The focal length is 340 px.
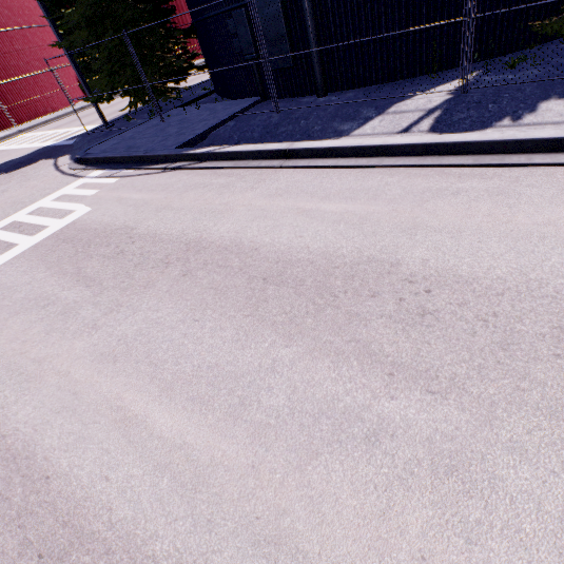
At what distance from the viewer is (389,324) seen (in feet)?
10.9

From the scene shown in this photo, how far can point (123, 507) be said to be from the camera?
2674 mm

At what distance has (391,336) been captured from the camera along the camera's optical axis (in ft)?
10.5

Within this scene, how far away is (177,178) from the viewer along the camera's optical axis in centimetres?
822

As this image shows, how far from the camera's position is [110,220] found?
7166 mm

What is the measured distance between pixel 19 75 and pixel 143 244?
32248 millimetres

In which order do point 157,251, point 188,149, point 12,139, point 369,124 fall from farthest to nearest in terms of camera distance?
point 12,139
point 188,149
point 369,124
point 157,251

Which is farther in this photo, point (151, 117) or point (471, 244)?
point (151, 117)

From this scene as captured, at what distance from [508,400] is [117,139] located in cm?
1403

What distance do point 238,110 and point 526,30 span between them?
890 cm

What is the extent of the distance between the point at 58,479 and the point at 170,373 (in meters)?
1.17

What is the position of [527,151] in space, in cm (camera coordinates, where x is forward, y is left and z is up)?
(502, -382, 204)

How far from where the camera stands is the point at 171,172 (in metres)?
8.73

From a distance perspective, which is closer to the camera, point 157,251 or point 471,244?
point 471,244

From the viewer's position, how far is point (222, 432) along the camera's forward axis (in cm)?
292

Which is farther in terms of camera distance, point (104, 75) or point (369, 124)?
point (104, 75)

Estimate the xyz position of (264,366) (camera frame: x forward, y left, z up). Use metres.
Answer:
(3.32, 0.17, -0.81)

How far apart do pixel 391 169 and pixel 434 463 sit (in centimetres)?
486

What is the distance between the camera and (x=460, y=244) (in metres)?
3.93

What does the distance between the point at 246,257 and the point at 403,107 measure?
6.25 metres

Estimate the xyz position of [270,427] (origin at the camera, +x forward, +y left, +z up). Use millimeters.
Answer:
(2843, 90, -1187)

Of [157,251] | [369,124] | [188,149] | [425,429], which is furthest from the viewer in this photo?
[188,149]

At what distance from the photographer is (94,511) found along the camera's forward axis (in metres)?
2.71
